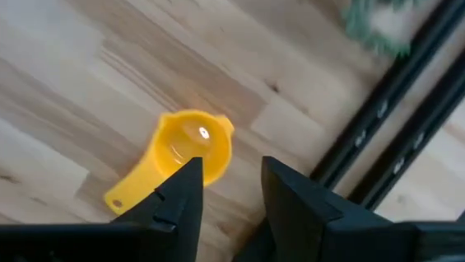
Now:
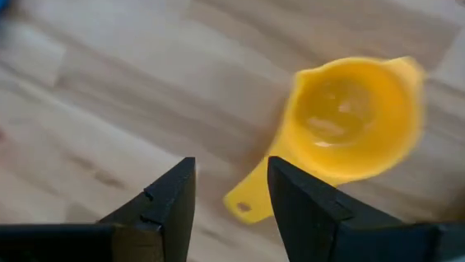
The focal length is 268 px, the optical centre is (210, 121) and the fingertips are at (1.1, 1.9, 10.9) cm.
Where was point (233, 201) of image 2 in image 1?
[110, 198]
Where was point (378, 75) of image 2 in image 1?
[212, 125]
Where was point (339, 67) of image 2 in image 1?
[189, 115]
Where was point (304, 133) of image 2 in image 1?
[164, 154]
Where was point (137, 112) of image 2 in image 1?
[40, 120]
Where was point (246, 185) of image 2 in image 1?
[119, 186]
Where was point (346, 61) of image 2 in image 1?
[192, 112]
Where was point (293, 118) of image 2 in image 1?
[157, 143]
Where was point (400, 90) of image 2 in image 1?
[224, 136]
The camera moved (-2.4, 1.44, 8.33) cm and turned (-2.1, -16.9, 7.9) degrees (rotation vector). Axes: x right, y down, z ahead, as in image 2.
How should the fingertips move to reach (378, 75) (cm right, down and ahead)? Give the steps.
In image 1: (212, 125)
Lens distortion: small
With the camera's turn undone = (212, 125) rotated by (2.1, 16.9, -7.9) degrees = (293, 109)
Parallax in x = 293 - 378 = -85 px
Pixels from centre = 293 - 210 = 83 px
Depth = (focal length · move right - pixels from centre · move ahead) / parallax = (268 · (-2.4) - 83 · 8.33) / (-85) = (-643.2 - 691.39) / (-85) = -1334.59 / (-85) = 15.7 cm
Right of the camera = (x - centre x) · depth / focal length = (378 - 210) · 15.7 / 268 = 9.8 cm
Down from the camera = (y - centre y) · depth / focal length = (75 - 121) · 15.7 / 268 = -2.7 cm
From the fingertips = (right, down, depth) - fingertips = (9.8, -2.7, 15.7) - (1.1, 1.9, 10.9) = (8.7, -4.6, 4.8) cm
Would closing now pinch that exact spot? no
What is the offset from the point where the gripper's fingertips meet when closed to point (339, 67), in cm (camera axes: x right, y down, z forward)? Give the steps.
In image 1: (189, 115)
Lens distortion: small
With the camera's turn undone = (189, 115) rotated by (2.1, 16.9, -7.9) degrees = (267, 102)
Parallax in x = 267 - 339 = -72 px
Pixels from centre = 267 - 210 = 57 px
Depth = (focal length · move right - pixels from centre · move ahead) / parallax = (268 · (-2.4) - 57 · 8.33) / (-72) = (-643.2 - 474.81) / (-72) = -1118.01 / (-72) = 15.5 cm
Right of the camera = (x - centre x) · depth / focal length = (339 - 210) · 15.5 / 268 = 7.5 cm
Down from the camera = (y - centre y) · depth / focal length = (67 - 121) · 15.5 / 268 = -3.1 cm
From the fingertips = (right, down, depth) - fingertips = (7.5, -3.1, 15.5) - (1.1, 1.9, 10.9) = (6.4, -5.0, 4.6) cm
Would closing now pinch that exact spot? no
